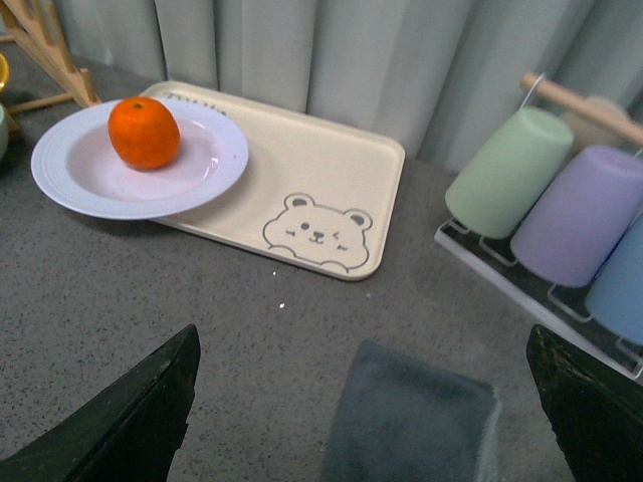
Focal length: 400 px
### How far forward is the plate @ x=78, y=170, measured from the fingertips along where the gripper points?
0.337 m

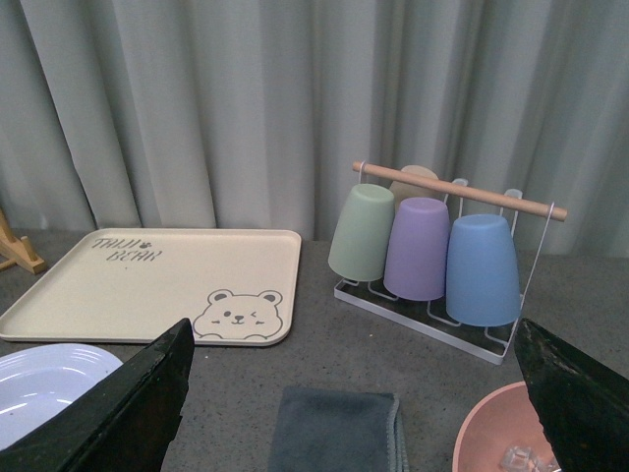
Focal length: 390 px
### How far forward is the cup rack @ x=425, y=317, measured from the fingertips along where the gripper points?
0.307 m

